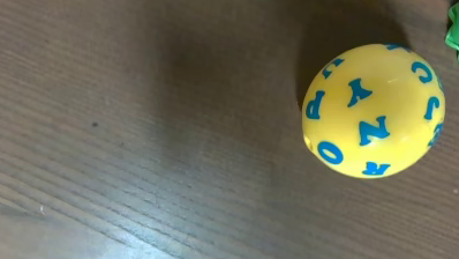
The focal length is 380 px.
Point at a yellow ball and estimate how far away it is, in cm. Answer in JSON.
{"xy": [375, 101], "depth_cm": 16.2}
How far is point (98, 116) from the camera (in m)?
0.226
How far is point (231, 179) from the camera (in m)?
0.229
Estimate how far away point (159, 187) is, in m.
0.230
